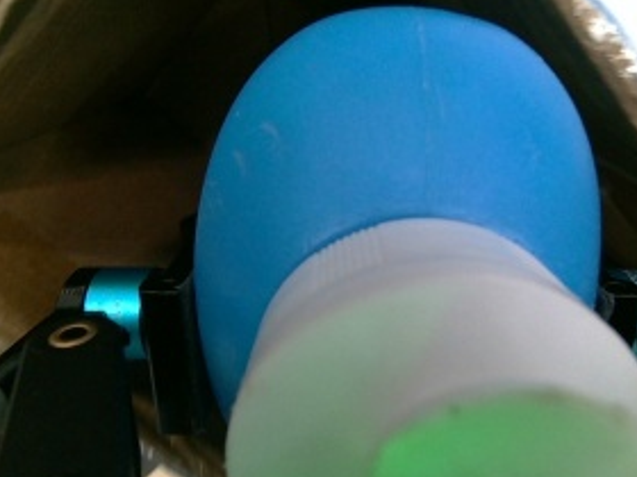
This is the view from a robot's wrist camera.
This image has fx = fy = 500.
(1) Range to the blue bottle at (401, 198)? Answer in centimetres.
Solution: 7.1 cm
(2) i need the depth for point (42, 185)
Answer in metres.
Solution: 0.112 m
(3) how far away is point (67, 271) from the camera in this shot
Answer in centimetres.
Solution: 8.4 cm
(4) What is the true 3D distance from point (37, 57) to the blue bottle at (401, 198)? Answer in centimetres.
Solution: 6.8 cm
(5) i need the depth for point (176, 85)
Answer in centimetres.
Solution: 22.2 cm
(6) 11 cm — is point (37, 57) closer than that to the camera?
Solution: Yes
